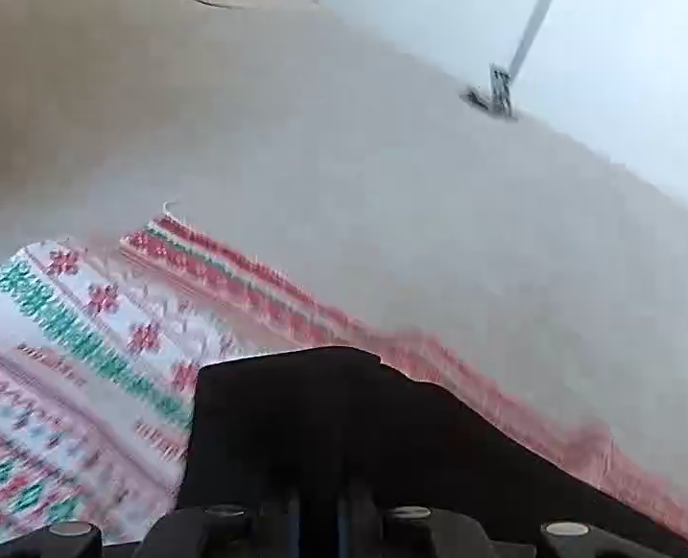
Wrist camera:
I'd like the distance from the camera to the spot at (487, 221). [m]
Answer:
0.747
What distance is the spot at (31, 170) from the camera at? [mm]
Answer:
495
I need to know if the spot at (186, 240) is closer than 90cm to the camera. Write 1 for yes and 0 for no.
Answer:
1
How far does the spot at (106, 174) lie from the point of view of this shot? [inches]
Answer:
21.1
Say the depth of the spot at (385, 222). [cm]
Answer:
64.6
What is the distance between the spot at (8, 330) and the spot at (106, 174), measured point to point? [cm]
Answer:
22.4
